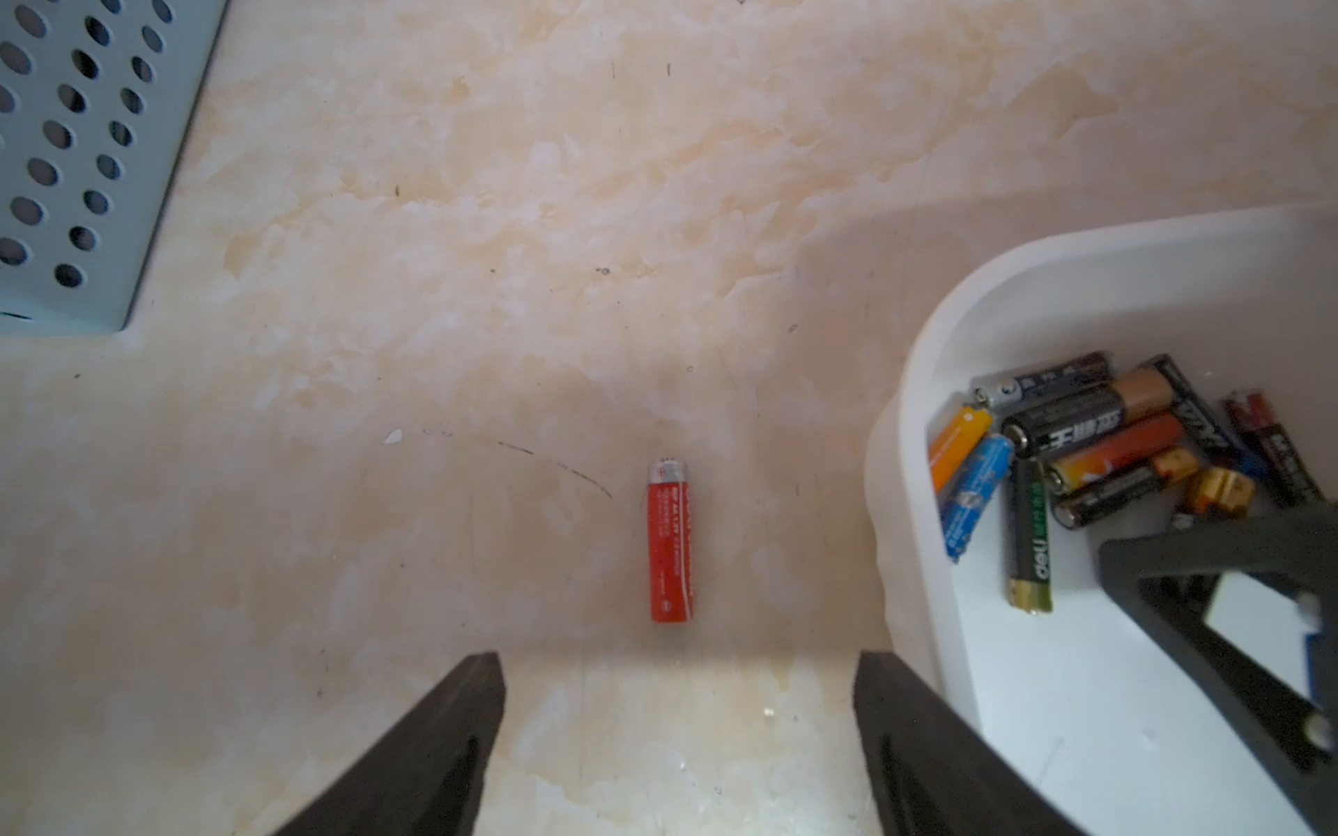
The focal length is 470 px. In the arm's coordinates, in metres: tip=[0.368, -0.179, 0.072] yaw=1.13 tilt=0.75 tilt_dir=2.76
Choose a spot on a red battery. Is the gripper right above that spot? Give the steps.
Red battery: pixel (666, 494)
Where the gripper would land: (683, 630)
Offset right in the image ≈ -0.006 m
Offset up in the image ≈ 0.040 m
Image right, in the arm's axes = (cos(yaw), sin(yaw)) = (cos(1.13), sin(1.13)) = (0.427, 0.904)
Image up, in the arm's axes = (-sin(yaw), cos(yaw)) = (-0.904, 0.427)
Move = offset right × image right + offset up × image up = -0.006 × (0.427, 0.904) + 0.040 × (-0.904, 0.427) = (-0.039, 0.012) m
New position = tip + move = (0.368, -0.179) + (-0.039, 0.012) = (0.329, -0.167) m
Distance to move = √((-0.039)² + 0.012²) = 0.041 m
Lined up (within 0.02 m)? 0.041 ≥ 0.02, so no
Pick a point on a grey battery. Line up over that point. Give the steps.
Grey battery: pixel (1010, 387)
Where the gripper would land: (683, 630)
Offset right in the image ≈ 0.110 m
Offset up in the image ≈ 0.073 m
Image right, in the arm's axes = (cos(yaw), sin(yaw)) = (cos(1.13), sin(1.13)) = (0.427, 0.904)
Image up, in the arm's axes = (-sin(yaw), cos(yaw)) = (-0.904, 0.427)
Move = offset right × image right + offset up × image up = 0.110 × (0.427, 0.904) + 0.073 × (-0.904, 0.427) = (-0.019, 0.131) m
New position = tip + move = (0.368, -0.179) + (-0.019, 0.131) = (0.349, -0.048) m
Distance to move = √((-0.019)² + 0.131²) = 0.132 m
Lined up to begin with (within 0.02 m)? 0.132 ≥ 0.02, so no
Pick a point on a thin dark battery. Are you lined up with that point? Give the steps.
Thin dark battery: pixel (1028, 584)
Where the gripper would land: (683, 630)
Offset right in the image ≈ 0.106 m
Offset up in the image ≈ 0.014 m
Image right, in the arm's axes = (cos(yaw), sin(yaw)) = (cos(1.13), sin(1.13)) = (0.427, 0.904)
Image up, in the arm's axes = (-sin(yaw), cos(yaw)) = (-0.904, 0.427)
Move = offset right × image right + offset up × image up = 0.106 × (0.427, 0.904) + 0.014 × (-0.904, 0.427) = (0.033, 0.102) m
New position = tip + move = (0.368, -0.179) + (0.033, 0.102) = (0.401, -0.077) m
Distance to move = √(0.033² + 0.102²) = 0.107 m
Lined up (within 0.02 m)? 0.107 ≥ 0.02, so no
